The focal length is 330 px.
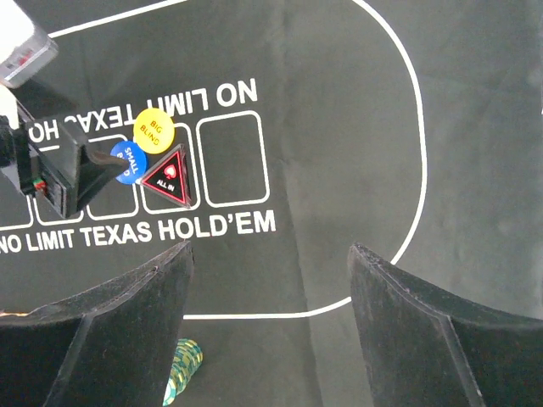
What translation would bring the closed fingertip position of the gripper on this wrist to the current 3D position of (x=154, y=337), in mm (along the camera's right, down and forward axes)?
(-35, 20, -47)

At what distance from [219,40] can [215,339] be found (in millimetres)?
327

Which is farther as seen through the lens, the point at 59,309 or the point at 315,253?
the point at 315,253

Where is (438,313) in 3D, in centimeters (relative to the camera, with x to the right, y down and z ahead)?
(3.7, 2.4, 7.3)

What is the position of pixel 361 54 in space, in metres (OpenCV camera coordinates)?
(0.083, -0.143, 0.310)

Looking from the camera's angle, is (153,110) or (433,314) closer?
(433,314)

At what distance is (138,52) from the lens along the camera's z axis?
14.22 inches

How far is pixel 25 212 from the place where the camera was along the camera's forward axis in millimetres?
425

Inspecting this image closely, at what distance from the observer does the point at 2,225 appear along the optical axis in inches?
17.18

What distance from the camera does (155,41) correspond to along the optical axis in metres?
0.355

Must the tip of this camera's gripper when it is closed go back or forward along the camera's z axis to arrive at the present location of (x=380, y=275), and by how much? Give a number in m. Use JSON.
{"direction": "back", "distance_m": 0.045}

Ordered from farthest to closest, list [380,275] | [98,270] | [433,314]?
[98,270]
[380,275]
[433,314]

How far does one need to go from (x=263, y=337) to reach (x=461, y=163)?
0.268m

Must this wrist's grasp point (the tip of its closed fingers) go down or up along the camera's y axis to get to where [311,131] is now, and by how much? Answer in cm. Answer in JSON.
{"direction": "up", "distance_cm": 9.4}

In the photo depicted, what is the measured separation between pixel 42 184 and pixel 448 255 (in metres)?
0.375

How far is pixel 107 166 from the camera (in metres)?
0.311

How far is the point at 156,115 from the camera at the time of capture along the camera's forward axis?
0.362 m

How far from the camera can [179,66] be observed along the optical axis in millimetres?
352

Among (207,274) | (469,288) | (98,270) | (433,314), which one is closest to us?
(433,314)

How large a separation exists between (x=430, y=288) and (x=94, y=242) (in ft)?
1.340

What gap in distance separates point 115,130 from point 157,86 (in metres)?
0.072

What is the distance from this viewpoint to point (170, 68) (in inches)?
13.97

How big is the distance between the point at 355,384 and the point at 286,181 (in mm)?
228

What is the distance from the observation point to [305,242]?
34.4 cm

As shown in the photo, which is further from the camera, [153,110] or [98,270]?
[98,270]

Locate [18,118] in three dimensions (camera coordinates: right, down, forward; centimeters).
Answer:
(-17.7, -6.2, 22.9)

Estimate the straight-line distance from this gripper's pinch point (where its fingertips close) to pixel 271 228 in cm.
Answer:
20.2
